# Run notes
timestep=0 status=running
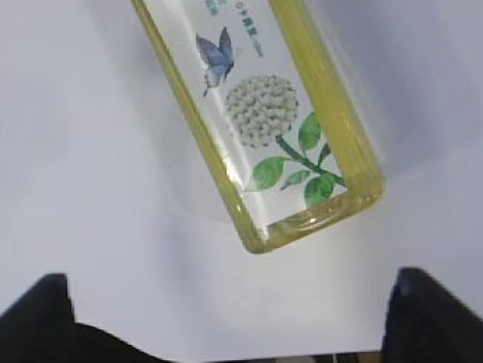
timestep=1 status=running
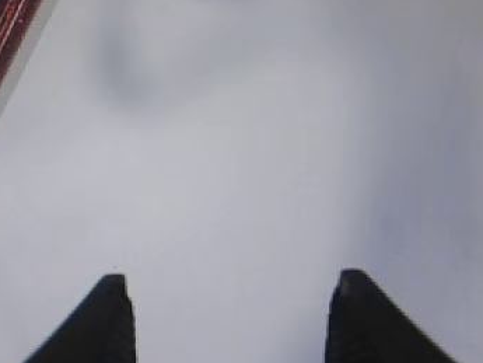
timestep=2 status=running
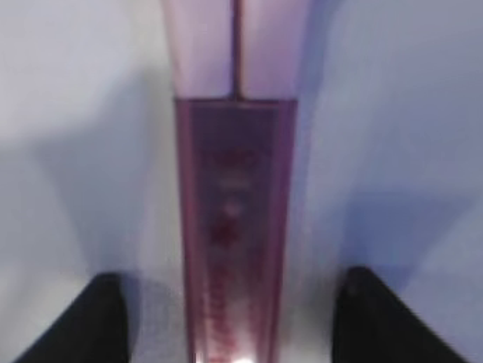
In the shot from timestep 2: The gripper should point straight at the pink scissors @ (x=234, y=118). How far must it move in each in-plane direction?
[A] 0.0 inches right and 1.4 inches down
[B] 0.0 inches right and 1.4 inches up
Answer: [B]
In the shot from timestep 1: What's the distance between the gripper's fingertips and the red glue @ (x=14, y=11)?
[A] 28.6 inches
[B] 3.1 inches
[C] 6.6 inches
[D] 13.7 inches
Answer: [C]
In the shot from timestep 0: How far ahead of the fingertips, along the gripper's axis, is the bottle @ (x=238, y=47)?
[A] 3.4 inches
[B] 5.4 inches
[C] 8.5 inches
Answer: [B]
